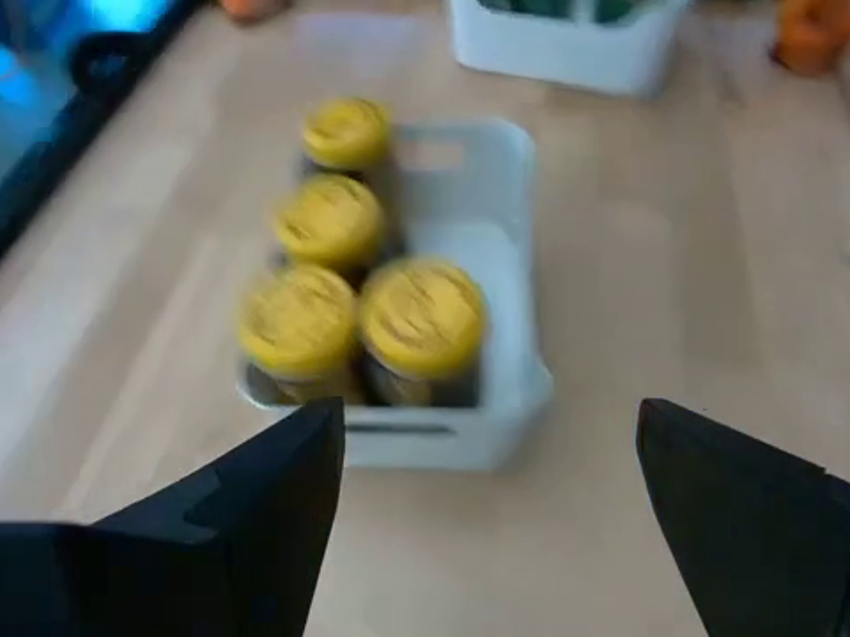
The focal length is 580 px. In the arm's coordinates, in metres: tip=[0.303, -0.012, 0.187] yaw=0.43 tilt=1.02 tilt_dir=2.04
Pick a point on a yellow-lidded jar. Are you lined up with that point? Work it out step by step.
Yellow-lidded jar: pixel (332, 220)
Spot straight below the gripper: (479, 626)
Gap right in the image ~ -0.057 m
Gap up in the image ~ 0.144 m
Image right, in the arm's axes = (cos(yaw), sin(yaw)) = (cos(0.43), sin(0.43)) = (0.909, 0.417)
Image up, in the arm's axes = (-sin(yaw), cos(yaw)) = (-0.417, 0.909)
Move = gap right * image right + gap up * image up = -0.057 * (0.909, 0.417) + 0.144 * (-0.417, 0.909) = (-0.112, 0.107) m
Goal = tip + move = (0.303, -0.012) + (-0.112, 0.107) = (0.191, 0.095) m
Length of the move = sqrt((-0.112)**2 + 0.107**2) = 0.155 m
Lined up (within 0.02 m)? 0.155 >= 0.02, so no
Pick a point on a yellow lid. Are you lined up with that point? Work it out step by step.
Yellow lid: pixel (425, 306)
Spot straight below the gripper: (479, 626)
Gap right in the image ~ -0.015 m
Gap up in the image ~ 0.092 m
Image right, in the arm's axes = (cos(yaw), sin(yaw)) = (cos(0.43), sin(0.43)) = (0.909, 0.417)
Image up, in the arm's axes = (-sin(yaw), cos(yaw)) = (-0.417, 0.909)
Move = gap right * image right + gap up * image up = -0.015 * (0.909, 0.417) + 0.092 * (-0.417, 0.909) = (-0.052, 0.077) m
Goal = tip + move = (0.303, -0.012) + (-0.052, 0.077) = (0.251, 0.065) m
Length of the move = sqrt((-0.052)**2 + 0.077**2) = 0.093 m
Lined up (within 0.02 m)? 0.093 >= 0.02, so no
